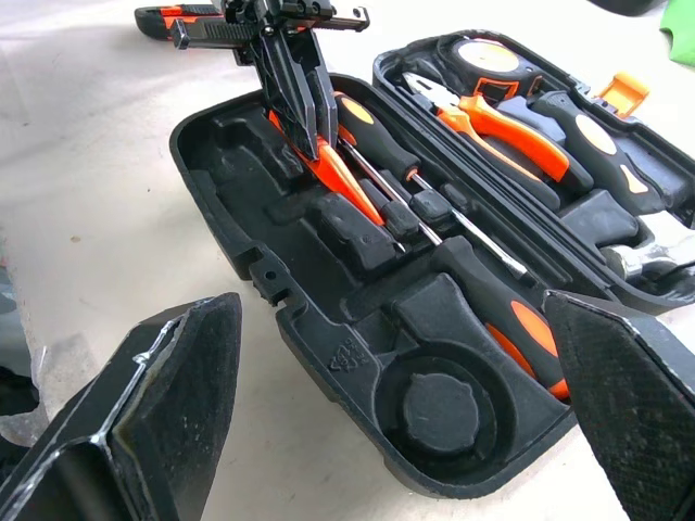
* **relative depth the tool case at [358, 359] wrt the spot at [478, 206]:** -0.060 meters
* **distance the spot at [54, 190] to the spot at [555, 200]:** 0.285 meters
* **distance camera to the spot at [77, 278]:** 0.214 meters
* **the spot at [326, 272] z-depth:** 0.211 meters
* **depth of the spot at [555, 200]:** 0.241 meters
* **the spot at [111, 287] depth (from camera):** 0.213 meters
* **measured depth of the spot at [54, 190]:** 0.242 meters
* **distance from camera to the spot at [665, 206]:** 0.264 meters
